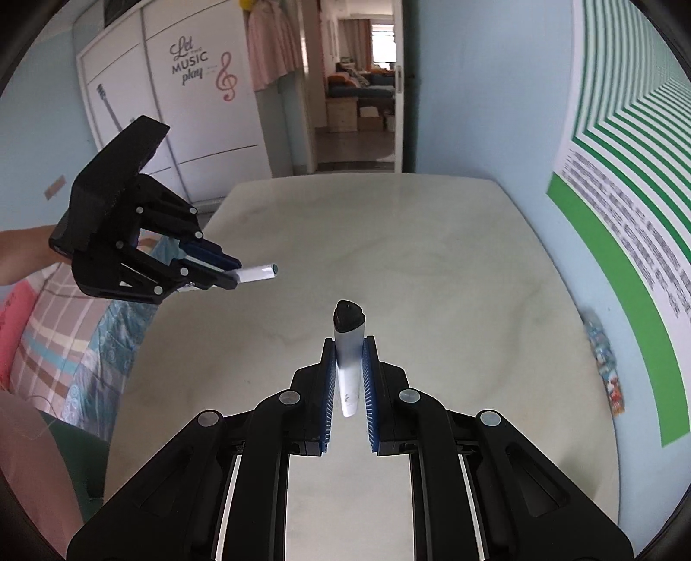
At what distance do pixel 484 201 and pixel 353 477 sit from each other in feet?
1.81

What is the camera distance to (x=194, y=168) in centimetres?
172.5

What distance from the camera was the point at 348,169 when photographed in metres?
2.37

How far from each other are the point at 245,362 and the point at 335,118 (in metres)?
3.62

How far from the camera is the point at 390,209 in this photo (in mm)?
484

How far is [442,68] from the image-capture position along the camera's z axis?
0.80 metres

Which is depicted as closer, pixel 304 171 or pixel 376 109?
pixel 304 171

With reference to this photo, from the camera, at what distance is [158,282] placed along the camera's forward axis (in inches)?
6.45

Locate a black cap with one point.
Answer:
(349, 317)

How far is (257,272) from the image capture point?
209 mm

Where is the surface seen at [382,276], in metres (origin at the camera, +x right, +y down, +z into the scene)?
(0.046, -0.009, 0.371)

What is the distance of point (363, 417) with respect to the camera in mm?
244

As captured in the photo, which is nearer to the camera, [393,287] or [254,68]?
[393,287]

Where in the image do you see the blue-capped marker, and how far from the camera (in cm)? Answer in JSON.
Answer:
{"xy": [258, 272], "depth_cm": 20.8}

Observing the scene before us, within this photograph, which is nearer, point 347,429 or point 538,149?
point 347,429

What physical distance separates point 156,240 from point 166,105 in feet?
4.12

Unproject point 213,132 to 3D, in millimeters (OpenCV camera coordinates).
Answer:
(-1005, -1103, 1518)

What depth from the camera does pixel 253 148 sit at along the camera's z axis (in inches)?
64.50

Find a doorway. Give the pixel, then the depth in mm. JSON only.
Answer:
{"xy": [359, 107], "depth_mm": 3051}

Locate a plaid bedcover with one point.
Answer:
[64, 336]

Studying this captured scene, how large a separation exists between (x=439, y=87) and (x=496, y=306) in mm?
1093
